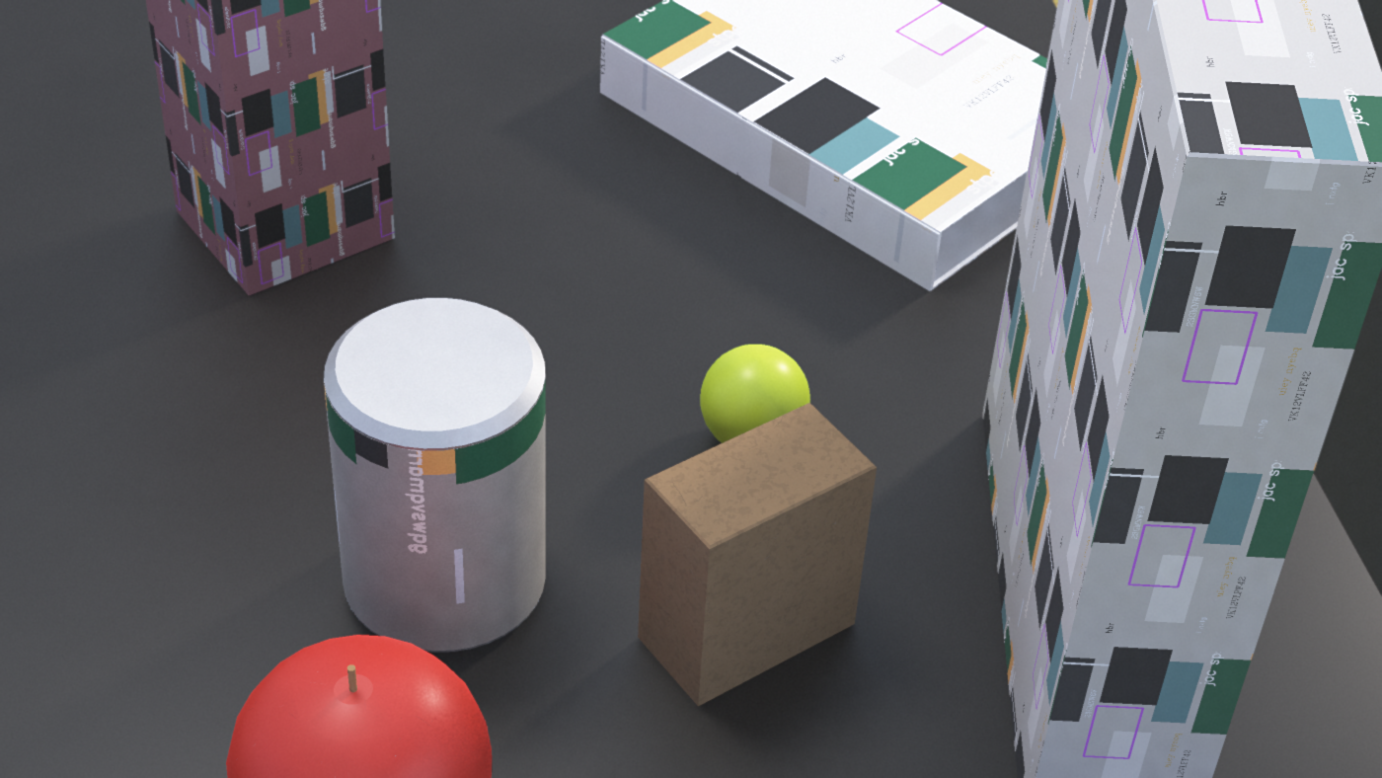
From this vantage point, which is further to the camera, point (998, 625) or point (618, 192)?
point (618, 192)

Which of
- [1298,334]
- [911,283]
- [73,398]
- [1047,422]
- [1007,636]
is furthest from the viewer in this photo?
[911,283]

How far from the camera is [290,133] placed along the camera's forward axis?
0.898 meters

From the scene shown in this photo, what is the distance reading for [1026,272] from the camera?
0.809 meters

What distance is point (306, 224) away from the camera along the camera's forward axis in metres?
0.932

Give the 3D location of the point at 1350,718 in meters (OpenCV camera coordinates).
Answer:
(0.235, 0.117, 0.798)

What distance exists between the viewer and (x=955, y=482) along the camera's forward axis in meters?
0.876

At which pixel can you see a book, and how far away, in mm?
(846, 115), 995 mm

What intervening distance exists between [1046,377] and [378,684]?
0.244 metres

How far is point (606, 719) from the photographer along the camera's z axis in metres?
0.783

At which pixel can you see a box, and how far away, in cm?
[753,551], 74.9 cm

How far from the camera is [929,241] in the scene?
0.944 m

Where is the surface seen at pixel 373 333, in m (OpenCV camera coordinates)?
(-0.108, -0.019, 0.760)

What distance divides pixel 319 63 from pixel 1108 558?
39.3 cm

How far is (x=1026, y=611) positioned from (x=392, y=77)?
443 millimetres

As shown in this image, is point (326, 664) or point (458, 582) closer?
point (326, 664)

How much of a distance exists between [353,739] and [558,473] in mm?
211

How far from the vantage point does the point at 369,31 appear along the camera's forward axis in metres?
0.891

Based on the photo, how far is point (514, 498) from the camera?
76.1 cm
